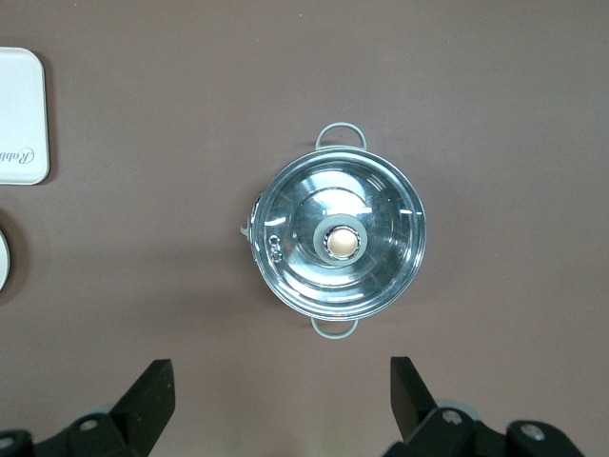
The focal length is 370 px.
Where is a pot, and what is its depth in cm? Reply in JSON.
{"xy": [338, 239], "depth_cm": 46.3}
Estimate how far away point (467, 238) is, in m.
0.647
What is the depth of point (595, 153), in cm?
63.1
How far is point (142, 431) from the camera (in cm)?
12.1
